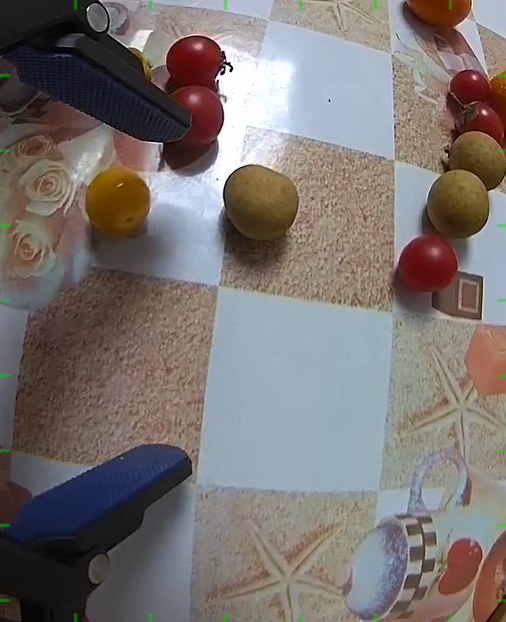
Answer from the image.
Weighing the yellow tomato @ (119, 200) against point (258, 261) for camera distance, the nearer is the yellow tomato @ (119, 200).
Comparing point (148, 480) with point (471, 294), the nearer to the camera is point (148, 480).
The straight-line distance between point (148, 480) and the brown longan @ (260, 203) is eighty-seven millimetres.
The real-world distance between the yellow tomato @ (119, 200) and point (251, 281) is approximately fifty-two millimetres.
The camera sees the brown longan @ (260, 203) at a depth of one hundred twenty-nine millimetres.
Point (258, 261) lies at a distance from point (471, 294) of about ninety millimetres.
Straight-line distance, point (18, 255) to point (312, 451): one hundred twenty-three millimetres.
